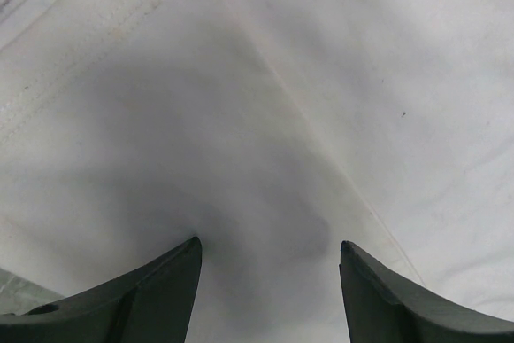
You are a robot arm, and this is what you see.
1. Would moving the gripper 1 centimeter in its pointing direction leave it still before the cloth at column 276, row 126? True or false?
True.
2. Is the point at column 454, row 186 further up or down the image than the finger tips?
The point at column 454, row 186 is further up in the image.
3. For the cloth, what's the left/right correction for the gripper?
Roughly 0.3 centimeters to the right.
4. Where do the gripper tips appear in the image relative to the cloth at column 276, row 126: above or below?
The gripper tips appear below the cloth at column 276, row 126 in the image.
